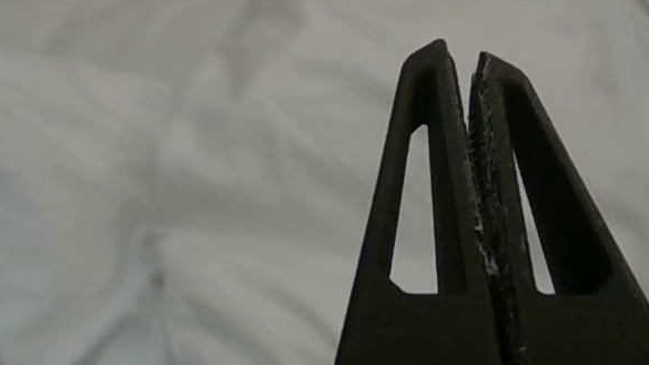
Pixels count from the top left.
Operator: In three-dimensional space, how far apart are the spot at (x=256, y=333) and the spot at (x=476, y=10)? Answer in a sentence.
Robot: They're about 311 mm apart.
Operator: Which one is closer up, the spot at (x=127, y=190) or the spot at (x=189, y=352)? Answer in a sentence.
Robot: I'd say the spot at (x=189, y=352).
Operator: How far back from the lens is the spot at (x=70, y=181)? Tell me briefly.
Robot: Estimated at 512 mm.
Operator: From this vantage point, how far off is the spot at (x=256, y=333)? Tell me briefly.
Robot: Depth: 443 mm.
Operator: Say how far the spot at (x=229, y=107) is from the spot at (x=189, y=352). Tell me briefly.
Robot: 173 mm
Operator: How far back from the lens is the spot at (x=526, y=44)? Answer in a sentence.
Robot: The camera is 514 mm from the spot at (x=526, y=44).
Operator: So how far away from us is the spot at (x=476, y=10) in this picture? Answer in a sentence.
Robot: It's 574 mm away.
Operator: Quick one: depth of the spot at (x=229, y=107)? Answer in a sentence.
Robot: I'd estimate 529 mm.
